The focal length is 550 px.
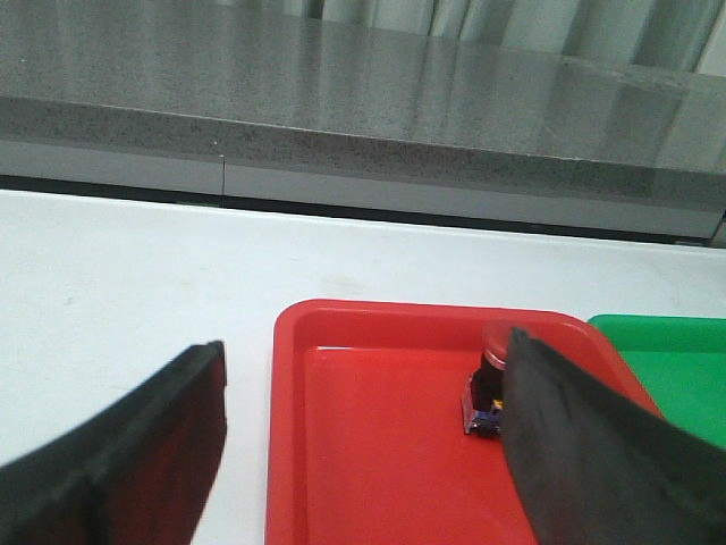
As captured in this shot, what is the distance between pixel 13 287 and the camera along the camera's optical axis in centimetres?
44.1

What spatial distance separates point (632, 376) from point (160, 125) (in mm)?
469

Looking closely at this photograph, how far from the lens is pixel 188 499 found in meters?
0.10

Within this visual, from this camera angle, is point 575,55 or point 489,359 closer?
point 489,359

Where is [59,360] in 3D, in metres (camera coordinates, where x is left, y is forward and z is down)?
(0.209, 0.385, 0.078)

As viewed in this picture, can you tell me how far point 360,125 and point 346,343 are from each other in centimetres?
26.2

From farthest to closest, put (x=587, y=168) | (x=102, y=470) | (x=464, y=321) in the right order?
1. (x=587, y=168)
2. (x=464, y=321)
3. (x=102, y=470)

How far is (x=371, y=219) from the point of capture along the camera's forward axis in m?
0.64

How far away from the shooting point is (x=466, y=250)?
0.60m

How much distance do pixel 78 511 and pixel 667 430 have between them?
0.249ft

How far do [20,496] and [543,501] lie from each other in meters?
0.08

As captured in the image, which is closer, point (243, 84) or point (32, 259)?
point (32, 259)

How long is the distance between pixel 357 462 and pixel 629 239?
49.0cm

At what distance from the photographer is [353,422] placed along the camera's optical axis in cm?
37.4

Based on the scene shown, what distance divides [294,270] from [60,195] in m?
0.26

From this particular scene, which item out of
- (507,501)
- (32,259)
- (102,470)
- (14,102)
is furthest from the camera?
(14,102)

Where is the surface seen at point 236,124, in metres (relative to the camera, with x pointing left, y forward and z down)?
(0.126, 0.552, -0.122)

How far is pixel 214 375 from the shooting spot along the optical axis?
0.11 m

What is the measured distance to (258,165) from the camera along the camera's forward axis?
1.932 feet

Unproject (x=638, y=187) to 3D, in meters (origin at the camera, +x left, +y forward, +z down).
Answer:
(-0.307, 0.627, -0.066)

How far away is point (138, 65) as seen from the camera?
0.66 meters

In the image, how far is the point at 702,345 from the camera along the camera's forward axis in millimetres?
495
